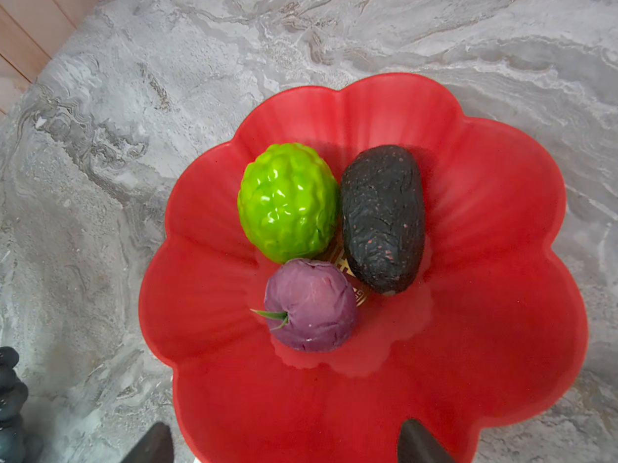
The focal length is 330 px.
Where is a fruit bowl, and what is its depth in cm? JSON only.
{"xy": [498, 246], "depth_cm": 18.7}
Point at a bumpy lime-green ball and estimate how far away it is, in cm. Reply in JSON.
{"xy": [287, 200], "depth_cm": 20.1}
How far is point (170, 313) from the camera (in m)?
0.23
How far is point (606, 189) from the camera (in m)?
0.21
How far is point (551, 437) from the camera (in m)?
0.17
